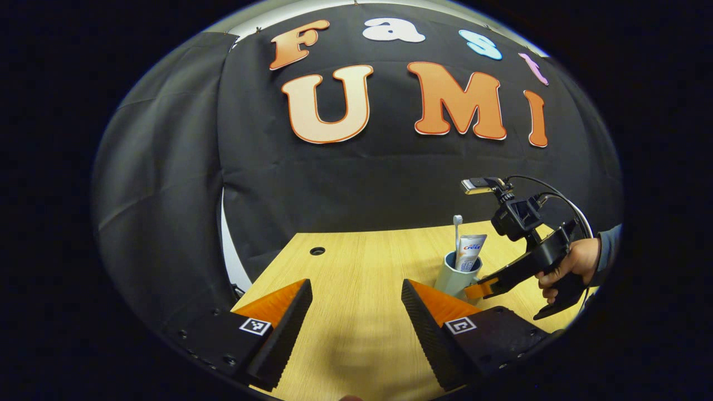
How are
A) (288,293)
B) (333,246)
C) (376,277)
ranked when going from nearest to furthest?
(288,293) < (376,277) < (333,246)

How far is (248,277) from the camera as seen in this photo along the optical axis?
70.6cm

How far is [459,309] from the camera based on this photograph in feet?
0.27

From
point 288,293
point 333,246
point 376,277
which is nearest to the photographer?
point 288,293

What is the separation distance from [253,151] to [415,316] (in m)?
0.75

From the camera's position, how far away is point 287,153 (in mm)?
632

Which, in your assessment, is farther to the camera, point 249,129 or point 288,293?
point 249,129

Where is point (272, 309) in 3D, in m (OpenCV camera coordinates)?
(-0.054, 0.078, 0.087)

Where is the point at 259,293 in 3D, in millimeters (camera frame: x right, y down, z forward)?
(-269, 283, 383)

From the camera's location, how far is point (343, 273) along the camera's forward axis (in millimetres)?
492

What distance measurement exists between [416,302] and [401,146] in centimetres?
58.2

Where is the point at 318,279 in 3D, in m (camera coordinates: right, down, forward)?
(-0.109, 0.250, 0.463)

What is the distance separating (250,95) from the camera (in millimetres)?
516

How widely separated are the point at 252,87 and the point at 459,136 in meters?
0.87

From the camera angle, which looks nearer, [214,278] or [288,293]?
[288,293]

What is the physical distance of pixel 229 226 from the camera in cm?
60.4

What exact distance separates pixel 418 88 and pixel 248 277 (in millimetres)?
1187

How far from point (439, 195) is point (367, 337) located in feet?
1.98

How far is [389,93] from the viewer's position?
50.3cm

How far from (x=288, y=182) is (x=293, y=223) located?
0.686 feet

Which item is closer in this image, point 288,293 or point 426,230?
point 288,293

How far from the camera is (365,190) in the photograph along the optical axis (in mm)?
670

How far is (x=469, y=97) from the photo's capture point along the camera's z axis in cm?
44.6
